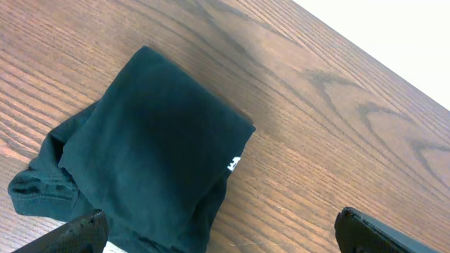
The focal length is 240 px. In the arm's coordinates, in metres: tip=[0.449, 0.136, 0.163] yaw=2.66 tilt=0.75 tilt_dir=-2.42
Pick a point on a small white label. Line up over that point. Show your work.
Small white label: pixel (231, 167)
Where the gripper would land: (172, 203)
Offset right in the picture ≈ 0.062 m
Offset up in the picture ≈ 0.038 m
Picture right, in the arm's axes = (cos(yaw), sin(yaw)) = (cos(2.66), sin(2.66)) = (-0.886, 0.463)
Picture up, in the arm's axes = (-sin(yaw), cos(yaw)) = (-0.463, -0.886)
Move = offset right × picture right + offset up × picture up = 0.062 × (-0.886, 0.463) + 0.038 × (-0.463, -0.886) = (-0.073, -0.005) m
Target = tip + move = (0.449, 0.136) + (-0.073, -0.005) = (0.376, 0.131) m
Distance to move = √((-0.073)² + (-0.005)²) = 0.073 m
Lined up to begin with (within 0.02 m)? 0.073 ≥ 0.02, so no
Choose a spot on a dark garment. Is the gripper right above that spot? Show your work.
Dark garment: pixel (133, 160)
Where the gripper would land: (172, 203)
Offset right in the picture ≈ -0.038 m
Offset up in the picture ≈ 0.038 m
Picture right, in the arm's axes = (cos(yaw), sin(yaw)) = (cos(2.66), sin(2.66)) = (-0.886, 0.463)
Picture up, in the arm's axes = (-sin(yaw), cos(yaw)) = (-0.463, -0.886)
Move = offset right × picture right + offset up × picture up = -0.038 × (-0.886, 0.463) + 0.038 × (-0.463, -0.886) = (0.016, -0.051) m
Target = tip + move = (0.449, 0.136) + (0.016, -0.051) = (0.465, 0.085) m
Distance to move = √(0.016² + (-0.051)²) = 0.053 m
Lined up (within 0.02 m)? 0.053 ≥ 0.02, so no
